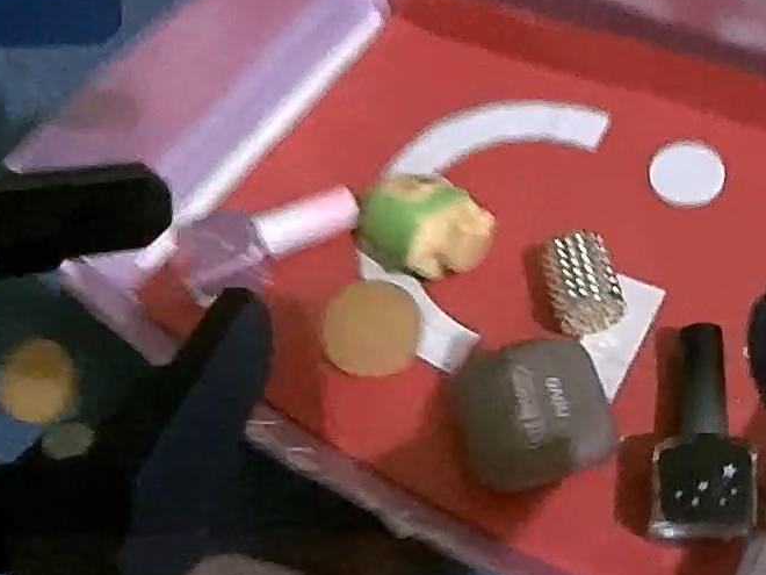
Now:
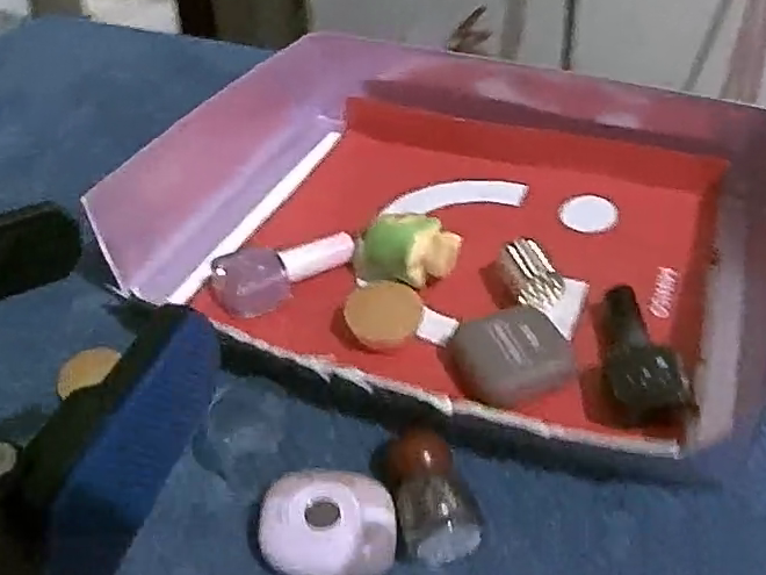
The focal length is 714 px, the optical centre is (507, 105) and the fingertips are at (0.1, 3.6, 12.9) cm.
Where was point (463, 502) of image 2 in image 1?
out of view
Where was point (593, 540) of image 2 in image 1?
out of view
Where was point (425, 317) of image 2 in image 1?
[430, 331]
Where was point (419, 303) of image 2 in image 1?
[425, 310]
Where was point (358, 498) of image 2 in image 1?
out of view
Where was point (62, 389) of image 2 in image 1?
[1, 393]
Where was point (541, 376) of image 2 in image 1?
[559, 462]
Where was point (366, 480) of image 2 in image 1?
out of view
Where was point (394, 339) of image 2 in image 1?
[381, 370]
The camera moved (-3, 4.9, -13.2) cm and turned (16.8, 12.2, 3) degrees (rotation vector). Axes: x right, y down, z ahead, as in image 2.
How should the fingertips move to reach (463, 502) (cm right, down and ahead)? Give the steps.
Same point in image 1: out of view, so can't triangulate
Estimated depth ~ 23.1 cm
Right of the camera ~ -1.6 cm
Down from the camera ~ 14.5 cm
Offset = (right, down, depth) - fingertips = (-1.6, 14.5, 23.1) - (0.1, 3.6, 12.9) = (-1.7, 10.9, 10.2) cm
Between the fingers? no
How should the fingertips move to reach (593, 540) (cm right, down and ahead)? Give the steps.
Same point in image 1: out of view, so can't triangulate
Estimated depth ~ 23.8 cm
Right of the camera ~ 3.3 cm
Down from the camera ~ 16.9 cm
Offset = (right, down, depth) - fingertips = (3.3, 16.9, 23.8) - (0.1, 3.6, 12.9) = (3.2, 13.3, 10.9) cm
Between the fingers? no
